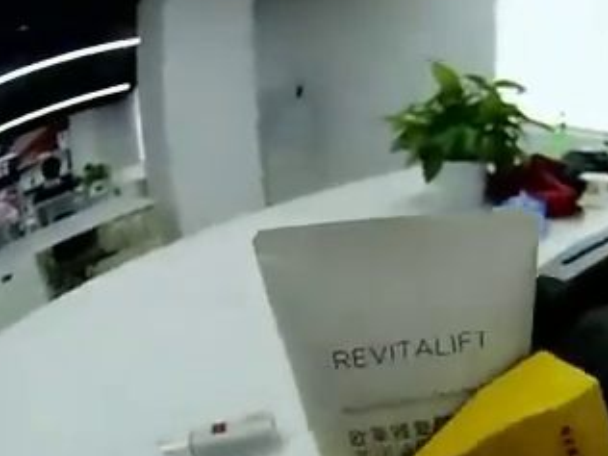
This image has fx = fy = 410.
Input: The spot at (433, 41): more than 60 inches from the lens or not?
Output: yes
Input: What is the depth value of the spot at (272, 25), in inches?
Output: 133.2 inches from the camera.
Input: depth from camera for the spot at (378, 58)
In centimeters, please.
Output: It's roughly 269.8 centimeters from the lens.
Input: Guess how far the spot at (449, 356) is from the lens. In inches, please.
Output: 3.0 inches from the camera.
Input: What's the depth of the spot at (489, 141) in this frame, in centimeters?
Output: The camera is 84.4 centimeters from the spot at (489, 141).
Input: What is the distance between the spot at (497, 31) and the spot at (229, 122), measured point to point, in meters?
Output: ~1.839 meters
